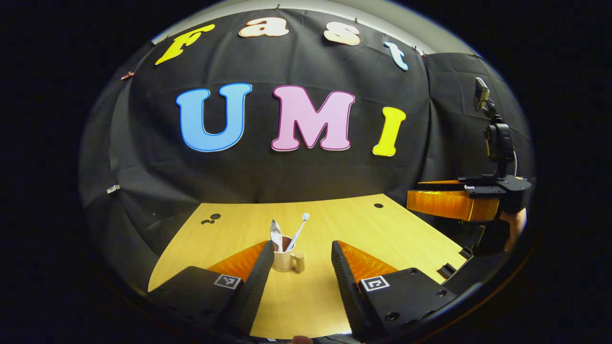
1. From where this photo was taken, how far away is the cup @ (284, 260)? Use a full sentence.
Seen from the camera, the cup @ (284, 260) lies at a depth of 352 millimetres.
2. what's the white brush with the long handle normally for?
Brushing teeth
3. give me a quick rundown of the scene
A fisheye view looks over a light wooden table with a small mug on it, and black gripper jaws with orange inner pads reach in from the bottom. Dark cloth hangs behind the table with big colorful letters on it. Another orange-and-black gripper is visible at the right.
4. Taking depth into account, what's the distance between the wooden table @ (382, 234) and the cup @ (284, 260)? Use a full sentence.
A string stretched from the wooden table @ (382, 234) to the cup @ (284, 260) would measure 414 millimetres.
5. Please report the distance between the lens and the wooden table @ (382, 234). Tell me briefly.
The depth of the wooden table @ (382, 234) is 532 millimetres.
6. What's the depth to the point at (341, 170)? Use a full sentence.
The point at (341, 170) appears at a camera distance of 752 millimetres.
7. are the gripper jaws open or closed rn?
Open
